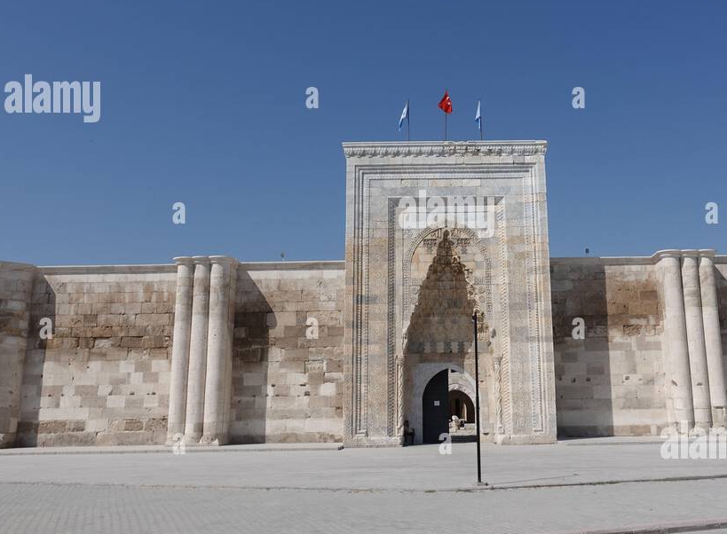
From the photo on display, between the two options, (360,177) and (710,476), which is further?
(360,177)

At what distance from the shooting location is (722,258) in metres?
21.6

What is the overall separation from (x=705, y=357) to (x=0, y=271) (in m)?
23.2

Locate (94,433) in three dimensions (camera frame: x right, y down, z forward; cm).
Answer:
(-859, 538, 2304)

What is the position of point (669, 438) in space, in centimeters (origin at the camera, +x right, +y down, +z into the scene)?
(956, 539, 2003)

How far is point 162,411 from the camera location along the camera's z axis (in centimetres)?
2289

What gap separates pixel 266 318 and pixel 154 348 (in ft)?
12.5

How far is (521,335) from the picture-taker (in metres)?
20.9

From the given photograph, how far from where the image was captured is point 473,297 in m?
21.8

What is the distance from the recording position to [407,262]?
71.8 feet

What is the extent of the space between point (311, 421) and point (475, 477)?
11315mm

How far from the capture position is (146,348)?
2335 centimetres

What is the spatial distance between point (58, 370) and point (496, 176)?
15.9 meters

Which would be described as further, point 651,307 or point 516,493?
point 651,307

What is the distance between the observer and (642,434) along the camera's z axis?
69.3 feet

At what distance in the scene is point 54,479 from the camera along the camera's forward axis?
1343cm

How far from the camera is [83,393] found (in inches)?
920

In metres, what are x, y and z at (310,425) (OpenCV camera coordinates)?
(-1.68, 5.17, 22.33)

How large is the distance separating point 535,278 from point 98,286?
14696 millimetres

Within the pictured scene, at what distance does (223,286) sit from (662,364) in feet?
48.5
